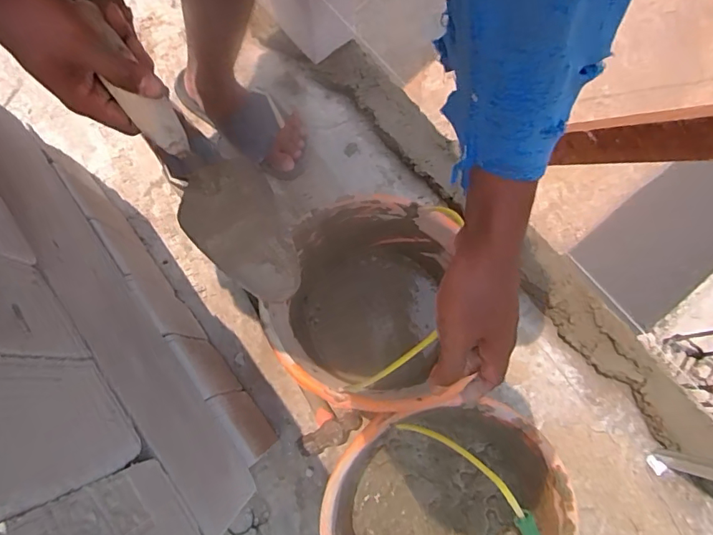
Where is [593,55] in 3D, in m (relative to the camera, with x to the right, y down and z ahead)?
(0.140, -0.125, 0.290)

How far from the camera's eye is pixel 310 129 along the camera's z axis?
0.932 metres

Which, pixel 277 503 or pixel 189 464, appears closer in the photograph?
pixel 189 464

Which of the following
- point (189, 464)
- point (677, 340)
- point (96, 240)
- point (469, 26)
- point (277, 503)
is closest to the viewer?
point (469, 26)

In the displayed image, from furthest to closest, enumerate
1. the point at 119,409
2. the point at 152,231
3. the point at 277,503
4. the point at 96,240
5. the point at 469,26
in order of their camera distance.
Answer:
the point at 152,231 > the point at 277,503 > the point at 96,240 > the point at 119,409 > the point at 469,26

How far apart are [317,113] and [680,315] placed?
0.971m

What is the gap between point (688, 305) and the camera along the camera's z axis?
3.861 ft

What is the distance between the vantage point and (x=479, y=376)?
0.439 metres

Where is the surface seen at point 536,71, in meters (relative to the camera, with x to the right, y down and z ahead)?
(0.106, -0.115, 0.288)

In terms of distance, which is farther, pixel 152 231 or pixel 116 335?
pixel 152 231

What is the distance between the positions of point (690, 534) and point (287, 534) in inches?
24.77

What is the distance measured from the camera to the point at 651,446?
79.0 centimetres

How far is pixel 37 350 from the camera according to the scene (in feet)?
1.163

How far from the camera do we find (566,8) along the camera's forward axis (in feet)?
0.867

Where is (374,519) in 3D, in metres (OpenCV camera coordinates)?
(0.025, 0.347, 0.676)

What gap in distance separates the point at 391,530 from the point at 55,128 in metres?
0.923

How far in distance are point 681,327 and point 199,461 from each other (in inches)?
45.01

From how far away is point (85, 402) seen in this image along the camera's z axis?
1.214ft

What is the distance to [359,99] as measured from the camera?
92.9cm

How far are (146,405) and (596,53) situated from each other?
455mm

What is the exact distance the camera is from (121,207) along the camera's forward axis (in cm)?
89.3

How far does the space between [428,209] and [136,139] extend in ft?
1.936

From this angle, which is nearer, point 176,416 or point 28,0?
point 28,0
